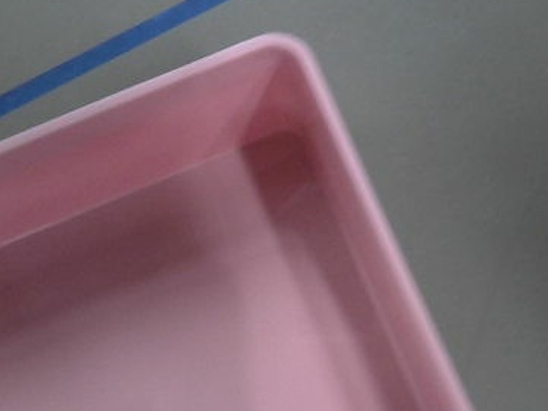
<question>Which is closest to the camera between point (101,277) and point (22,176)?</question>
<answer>point (22,176)</answer>
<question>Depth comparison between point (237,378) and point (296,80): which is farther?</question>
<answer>point (237,378)</answer>
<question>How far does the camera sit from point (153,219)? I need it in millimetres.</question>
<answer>340 millimeters</answer>
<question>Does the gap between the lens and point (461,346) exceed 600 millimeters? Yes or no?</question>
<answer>no</answer>
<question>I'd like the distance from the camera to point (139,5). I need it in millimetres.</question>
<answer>355 millimeters</answer>
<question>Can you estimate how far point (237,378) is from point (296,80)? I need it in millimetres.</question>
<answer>145 millimeters</answer>
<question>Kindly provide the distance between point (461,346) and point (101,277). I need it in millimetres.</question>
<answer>173 millimeters</answer>
